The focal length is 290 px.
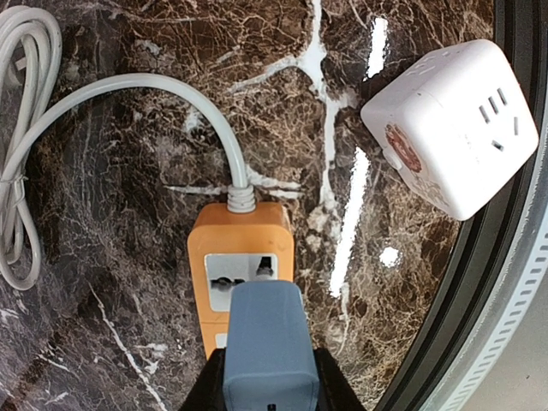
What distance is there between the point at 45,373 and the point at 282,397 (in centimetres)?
30.7

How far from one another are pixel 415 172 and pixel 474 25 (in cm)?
10.9

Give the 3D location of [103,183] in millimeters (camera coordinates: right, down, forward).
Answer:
(-94, -13, 151)

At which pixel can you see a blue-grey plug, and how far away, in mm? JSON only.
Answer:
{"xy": [264, 338], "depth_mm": 82}

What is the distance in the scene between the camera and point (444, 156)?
0.090 meters

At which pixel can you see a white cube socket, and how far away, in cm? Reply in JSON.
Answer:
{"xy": [454, 124], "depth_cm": 8.6}

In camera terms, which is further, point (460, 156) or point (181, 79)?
point (181, 79)

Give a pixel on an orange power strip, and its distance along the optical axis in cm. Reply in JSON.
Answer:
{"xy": [240, 231], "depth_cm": 12.8}

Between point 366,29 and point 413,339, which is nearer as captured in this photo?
point 366,29

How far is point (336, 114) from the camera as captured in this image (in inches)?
5.54

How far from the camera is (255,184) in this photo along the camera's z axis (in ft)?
0.501

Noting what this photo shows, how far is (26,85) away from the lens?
0.112m

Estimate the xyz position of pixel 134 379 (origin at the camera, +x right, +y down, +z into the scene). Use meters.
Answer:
(-0.115, 0.150, 0.208)

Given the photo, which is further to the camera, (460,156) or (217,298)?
(217,298)

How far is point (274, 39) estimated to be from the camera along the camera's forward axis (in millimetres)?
128

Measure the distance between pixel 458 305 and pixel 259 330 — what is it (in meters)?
0.182

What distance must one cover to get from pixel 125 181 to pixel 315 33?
0.419 feet

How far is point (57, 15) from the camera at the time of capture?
117 millimetres

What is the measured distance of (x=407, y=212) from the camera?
0.519 ft

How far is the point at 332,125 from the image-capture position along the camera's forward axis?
14.3 cm
